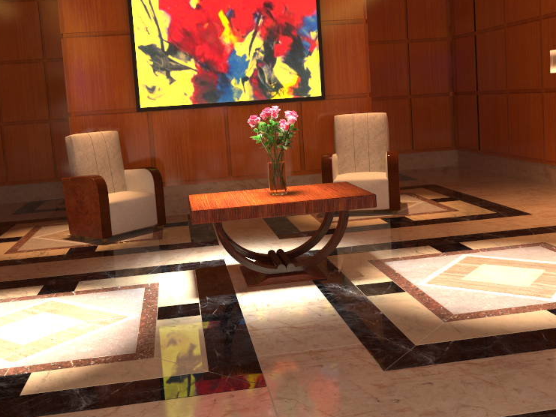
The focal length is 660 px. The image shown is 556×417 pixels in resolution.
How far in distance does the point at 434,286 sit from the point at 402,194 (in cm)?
359

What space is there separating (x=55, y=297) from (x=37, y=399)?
1568 mm

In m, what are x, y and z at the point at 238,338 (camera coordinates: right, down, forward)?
(-0.20, 0.65, 3.38)

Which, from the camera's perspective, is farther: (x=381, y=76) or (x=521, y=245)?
(x=381, y=76)

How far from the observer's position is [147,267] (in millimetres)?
4951

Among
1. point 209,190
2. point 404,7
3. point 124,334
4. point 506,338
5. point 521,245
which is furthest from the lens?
point 404,7

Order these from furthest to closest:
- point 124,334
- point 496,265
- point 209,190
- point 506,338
1. point 209,190
2. point 496,265
3. point 124,334
4. point 506,338

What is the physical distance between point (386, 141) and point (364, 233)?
4.78 feet

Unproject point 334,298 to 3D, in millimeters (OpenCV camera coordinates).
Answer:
(328, 520, 3923)

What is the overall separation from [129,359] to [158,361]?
15 centimetres

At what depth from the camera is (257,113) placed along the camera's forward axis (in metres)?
7.08

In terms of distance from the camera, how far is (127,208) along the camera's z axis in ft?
19.9

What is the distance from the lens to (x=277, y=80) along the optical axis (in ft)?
22.9

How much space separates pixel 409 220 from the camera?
6.06m

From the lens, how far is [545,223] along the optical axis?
5556 mm

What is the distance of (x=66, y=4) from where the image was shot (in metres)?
6.60

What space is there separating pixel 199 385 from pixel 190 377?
10cm

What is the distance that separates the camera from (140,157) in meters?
6.96

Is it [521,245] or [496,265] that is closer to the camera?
[496,265]

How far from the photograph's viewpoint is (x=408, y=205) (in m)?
6.79

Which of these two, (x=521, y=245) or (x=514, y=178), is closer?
(x=521, y=245)

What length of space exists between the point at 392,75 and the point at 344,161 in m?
3.22

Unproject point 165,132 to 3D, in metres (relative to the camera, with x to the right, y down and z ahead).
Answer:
(-1.18, -0.80, 6.96)
